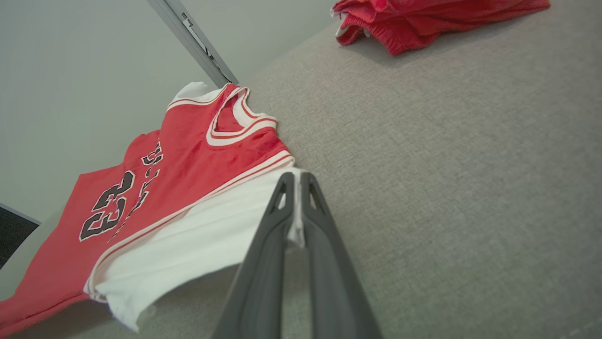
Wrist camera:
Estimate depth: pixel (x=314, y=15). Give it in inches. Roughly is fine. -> around 25 inches
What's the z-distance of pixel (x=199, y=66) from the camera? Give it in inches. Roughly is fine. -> around 26 inches
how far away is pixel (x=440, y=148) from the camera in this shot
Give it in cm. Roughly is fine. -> around 14 centimeters
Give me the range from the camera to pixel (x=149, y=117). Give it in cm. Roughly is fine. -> around 73 centimeters
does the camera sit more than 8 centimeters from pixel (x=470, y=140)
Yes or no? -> yes
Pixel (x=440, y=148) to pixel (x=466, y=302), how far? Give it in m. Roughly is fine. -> around 0.09 meters
